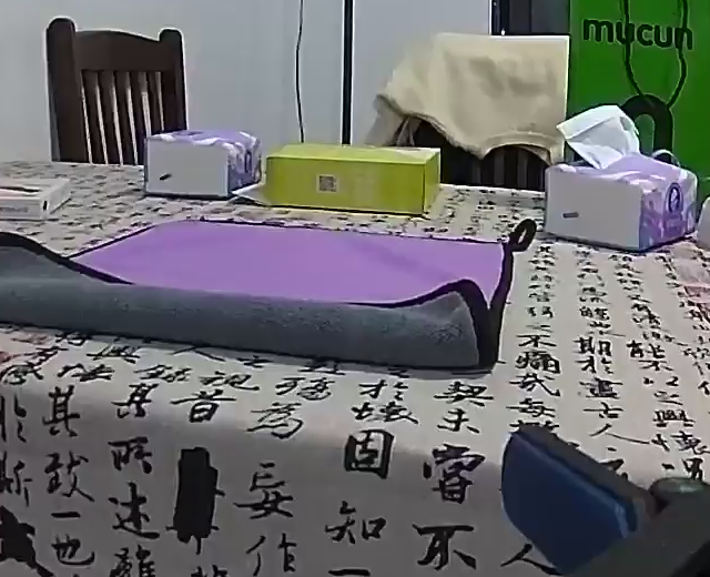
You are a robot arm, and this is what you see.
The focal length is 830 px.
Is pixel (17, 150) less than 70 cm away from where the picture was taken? No
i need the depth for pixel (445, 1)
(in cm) About 225.3 cm
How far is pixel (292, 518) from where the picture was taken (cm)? About 31.3 cm
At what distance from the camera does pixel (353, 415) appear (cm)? About 32.4 cm
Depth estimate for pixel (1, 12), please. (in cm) About 114.1 cm
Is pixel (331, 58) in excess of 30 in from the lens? Yes
